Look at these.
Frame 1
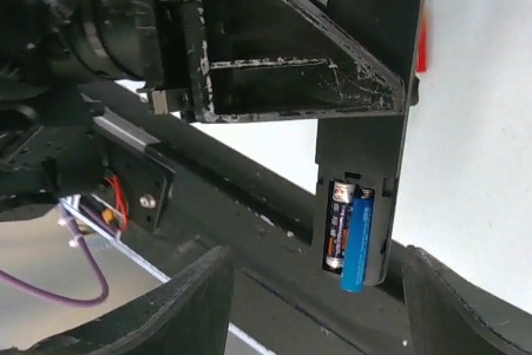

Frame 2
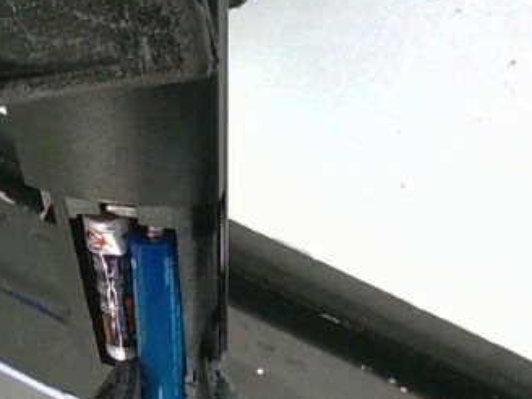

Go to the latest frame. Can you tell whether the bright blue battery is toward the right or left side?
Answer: left
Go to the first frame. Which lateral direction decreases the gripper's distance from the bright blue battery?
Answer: right
